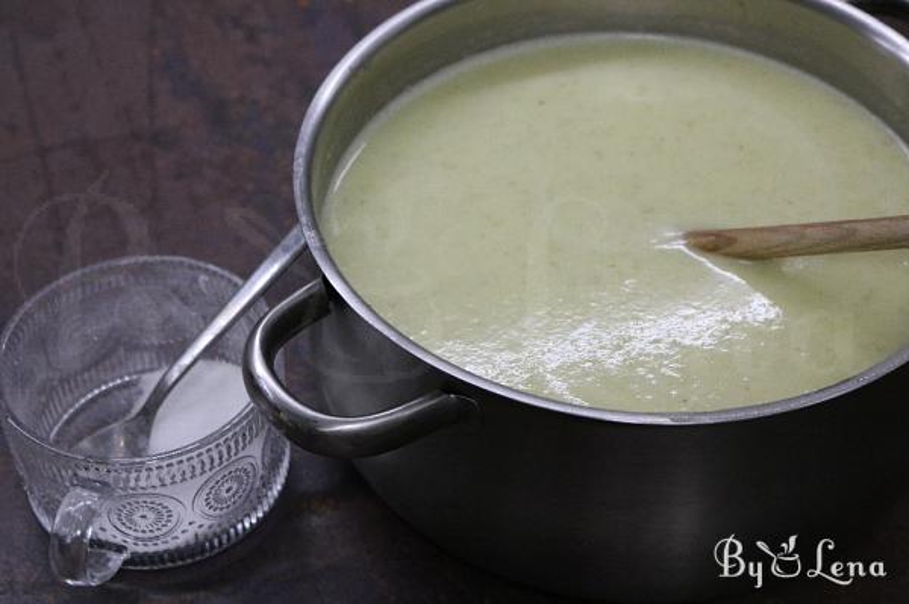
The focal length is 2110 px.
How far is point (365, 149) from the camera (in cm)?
84.2
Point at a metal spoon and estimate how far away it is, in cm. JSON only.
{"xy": [224, 318], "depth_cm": 80.9}
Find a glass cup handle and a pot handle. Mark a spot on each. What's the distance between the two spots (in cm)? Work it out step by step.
Glass cup handle: pixel (82, 542), depth ≈ 74.6 cm
Pot handle: pixel (321, 423), depth ≈ 68.4 cm
Offset across the image ≈ 10.0 cm
Depth offset = 74.6 - 68.4 = 6.2 cm
Distance = √(offset across the image² + depth offset²) = √(10.0² + 6.2²) = 11.8 cm
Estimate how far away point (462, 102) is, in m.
0.862
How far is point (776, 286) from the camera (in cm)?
76.9
